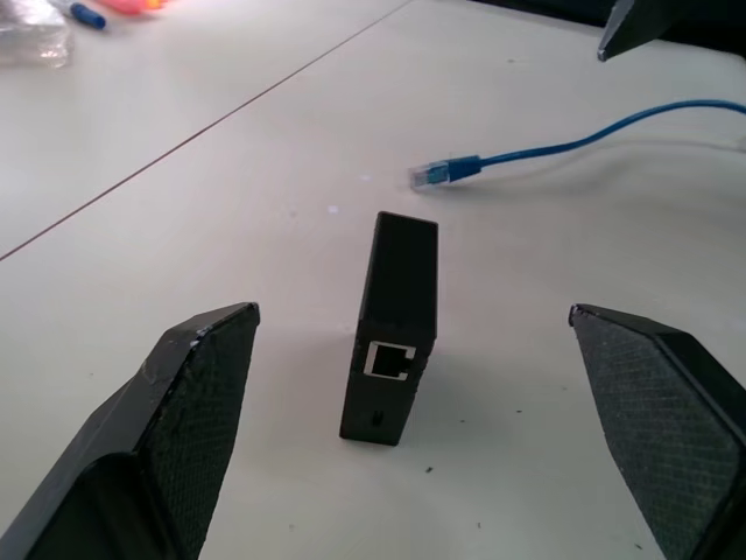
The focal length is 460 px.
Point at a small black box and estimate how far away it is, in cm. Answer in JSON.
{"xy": [398, 323], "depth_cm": 10.9}
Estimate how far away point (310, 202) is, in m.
0.230
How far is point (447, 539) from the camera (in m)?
0.120
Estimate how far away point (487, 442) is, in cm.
14.0
